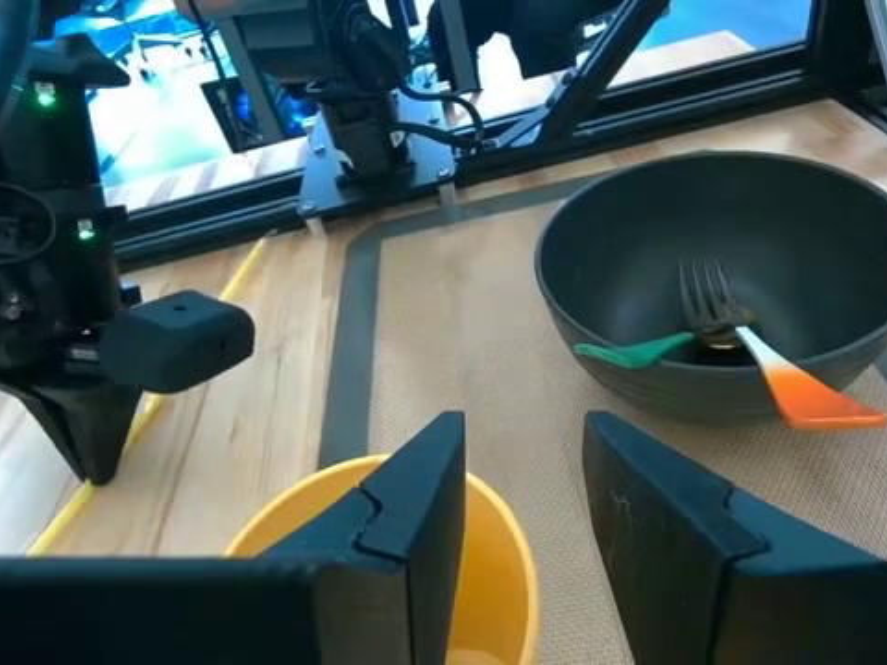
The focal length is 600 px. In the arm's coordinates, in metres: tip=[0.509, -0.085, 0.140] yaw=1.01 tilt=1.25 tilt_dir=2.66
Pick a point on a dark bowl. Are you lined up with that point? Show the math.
Dark bowl: pixel (815, 242)
Where the gripper would land if it went straight down: below the image
Gap right in the image ≈ 0.130 m
Gap up in the image ≈ 0.170 m
Image right, in the arm's axes = (cos(yaw), sin(yaw)) = (cos(1.01), sin(1.01)) = (0.532, 0.847)
Image up, in the arm's axes = (-sin(yaw), cos(yaw)) = (-0.847, 0.532)
Move = gap right × image right + gap up × image up = 0.130 × (0.532, 0.847) + 0.170 × (-0.847, 0.532) = (-0.075, 0.201) m
New position = tip + move = (0.509, -0.085) + (-0.075, 0.201) = (0.434, 0.116) m
Length of the move = √((-0.075)² + 0.201²) = 0.215 m
Lined up (within 0.02 m)? 0.215 ≥ 0.02, so no
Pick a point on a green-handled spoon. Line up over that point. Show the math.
Green-handled spoon: pixel (636, 357)
Where the gripper would land if it went straight down: below the image
Gap right in the image ≈ 0.032 m
Gap up in the image ≈ 0.086 m
Image right, in the arm's axes = (cos(yaw), sin(yaw)) = (cos(1.01), sin(1.01)) = (0.532, 0.847)
Image up, in the arm's axes = (-sin(yaw), cos(yaw)) = (-0.847, 0.532)
Move = gap right × image right + gap up × image up = 0.032 × (0.532, 0.847) + 0.086 × (-0.847, 0.532) = (-0.056, 0.073) m
New position = tip + move = (0.509, -0.085) + (-0.056, 0.073) = (0.453, -0.012) m
Length of the move = √((-0.056)² + 0.073²) = 0.092 m
Already lined up (within 0.02 m)? 0.092 ≥ 0.02, so no
